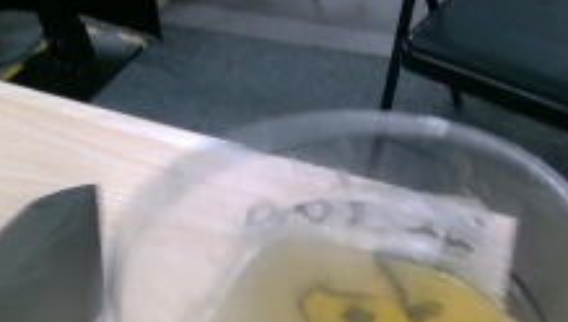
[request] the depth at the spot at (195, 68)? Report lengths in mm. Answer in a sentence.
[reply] The camera sees the spot at (195, 68) at a depth of 1616 millimeters.
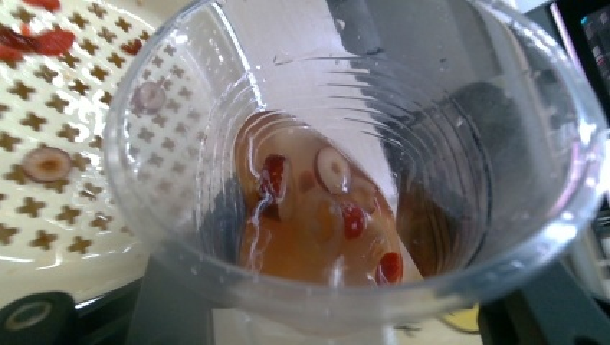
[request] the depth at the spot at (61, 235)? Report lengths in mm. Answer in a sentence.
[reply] The camera sees the spot at (61, 235) at a depth of 201 millimeters.
